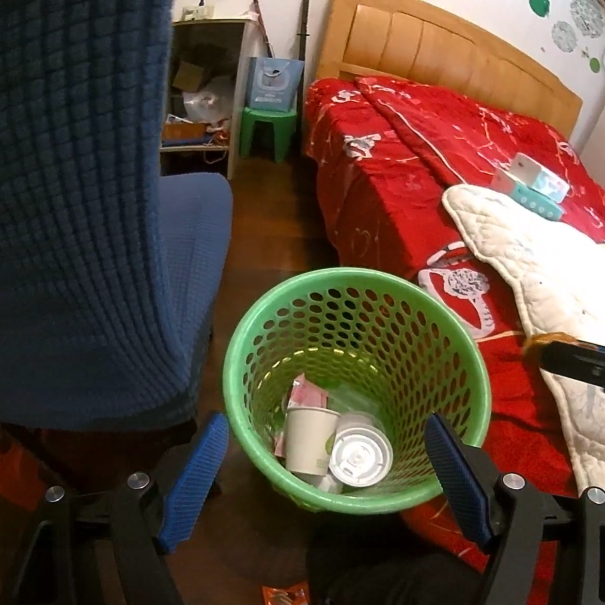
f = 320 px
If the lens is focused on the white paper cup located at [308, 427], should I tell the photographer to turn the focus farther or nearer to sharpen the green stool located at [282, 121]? Farther
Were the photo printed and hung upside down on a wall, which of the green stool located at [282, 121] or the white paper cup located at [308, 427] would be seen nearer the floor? The green stool
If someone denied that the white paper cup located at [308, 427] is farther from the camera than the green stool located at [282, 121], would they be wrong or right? Right
